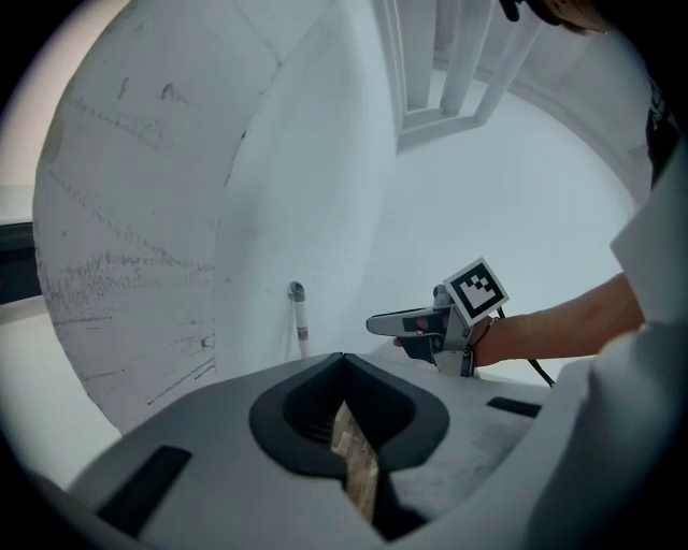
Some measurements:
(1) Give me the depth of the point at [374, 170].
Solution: Maybe 536 millimetres.
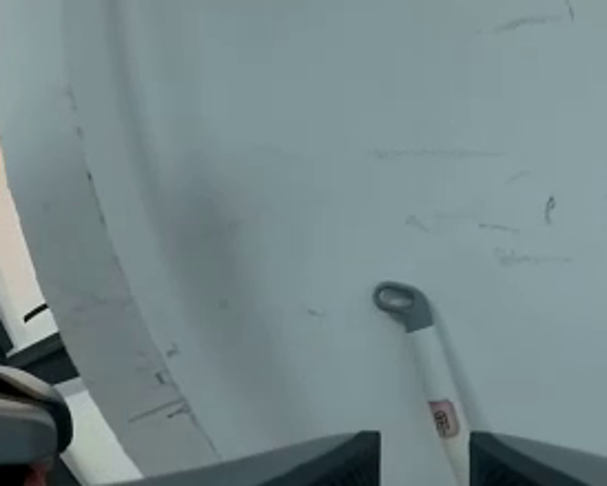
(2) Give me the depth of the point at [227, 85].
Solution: Maybe 251 millimetres.
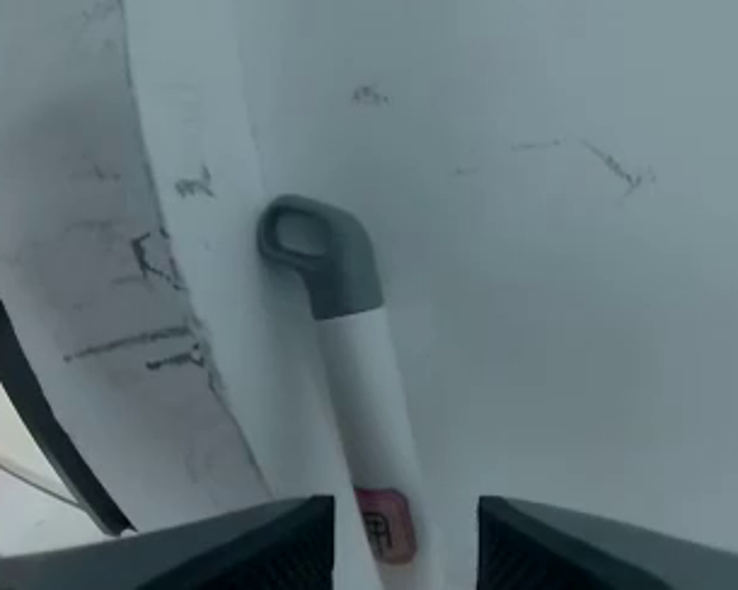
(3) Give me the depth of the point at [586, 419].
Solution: Maybe 119 millimetres.
